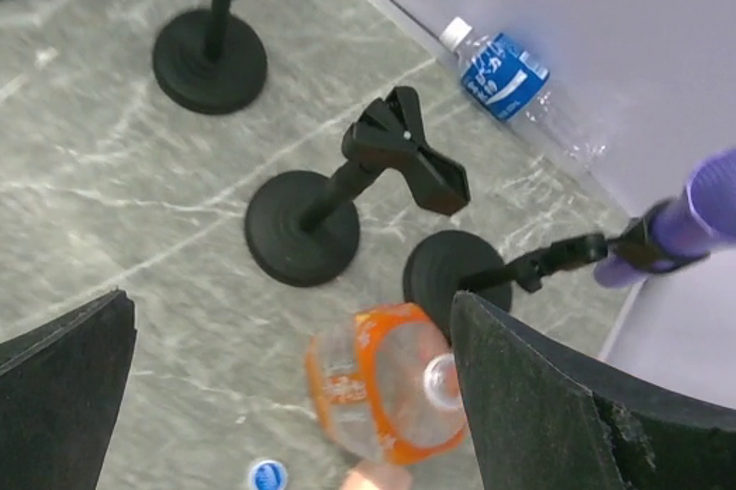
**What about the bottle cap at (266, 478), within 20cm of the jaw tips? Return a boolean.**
False

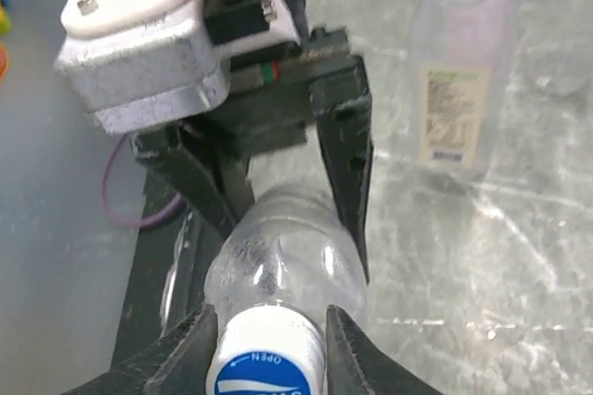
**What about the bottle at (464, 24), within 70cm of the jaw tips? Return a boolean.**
True

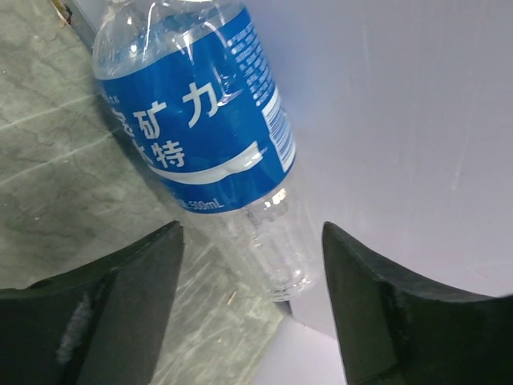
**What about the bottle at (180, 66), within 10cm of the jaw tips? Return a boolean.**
True

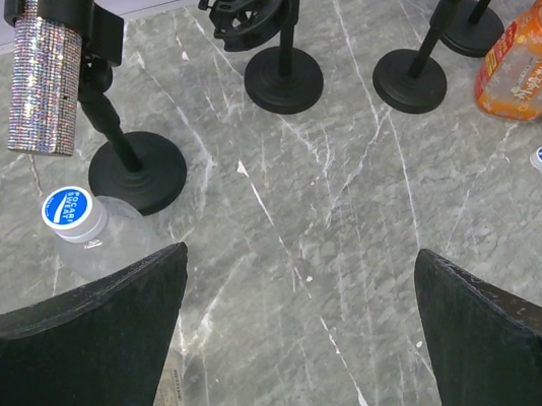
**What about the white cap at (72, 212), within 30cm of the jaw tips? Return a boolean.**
True

